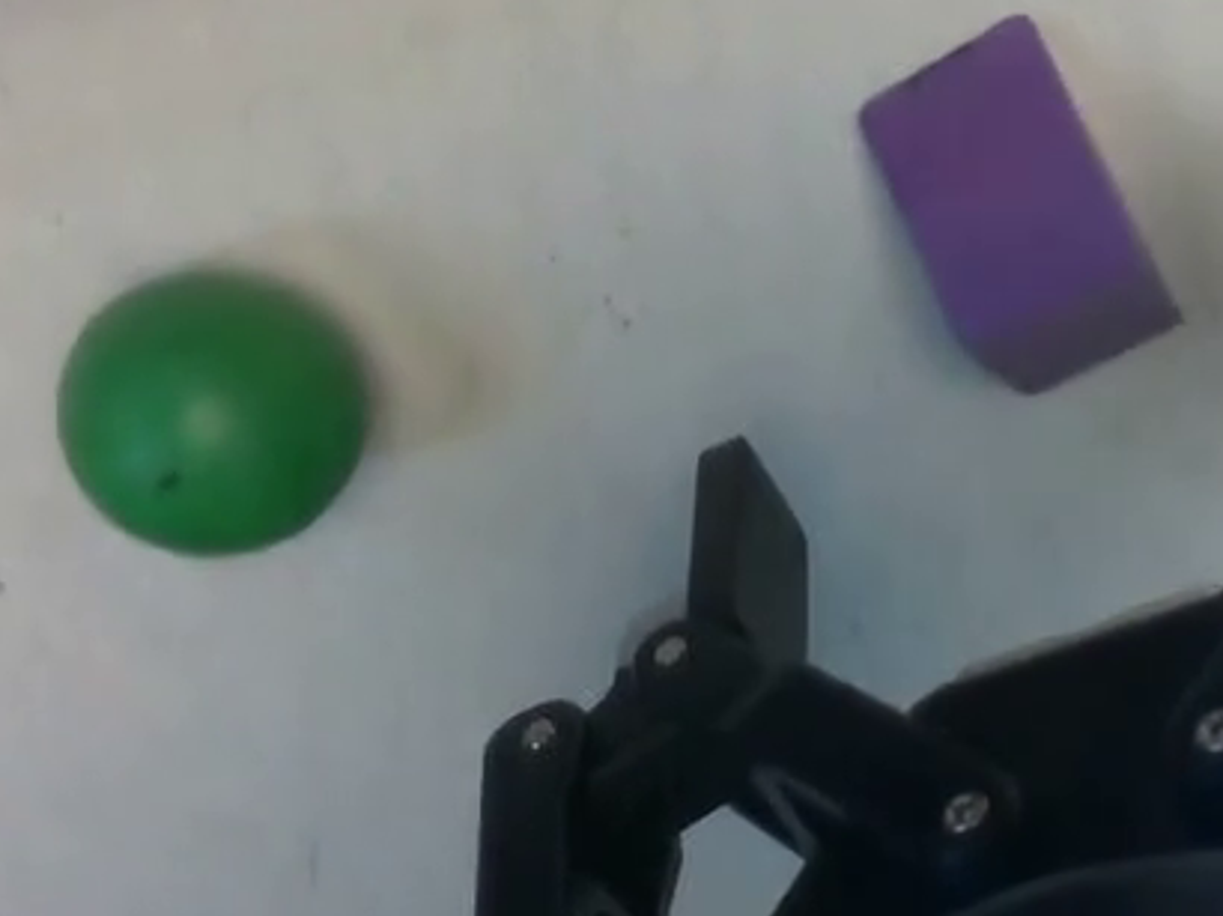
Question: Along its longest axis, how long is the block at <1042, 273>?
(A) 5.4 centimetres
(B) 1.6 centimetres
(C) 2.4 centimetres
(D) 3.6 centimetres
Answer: (A) 5.4 centimetres

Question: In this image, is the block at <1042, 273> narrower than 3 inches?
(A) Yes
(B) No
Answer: (A) Yes

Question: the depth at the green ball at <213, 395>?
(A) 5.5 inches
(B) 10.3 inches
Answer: (B) 10.3 inches

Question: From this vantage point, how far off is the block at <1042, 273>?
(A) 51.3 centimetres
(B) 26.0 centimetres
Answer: (B) 26.0 centimetres

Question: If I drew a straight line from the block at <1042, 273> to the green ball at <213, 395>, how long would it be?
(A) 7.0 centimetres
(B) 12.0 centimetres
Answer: (B) 12.0 centimetres

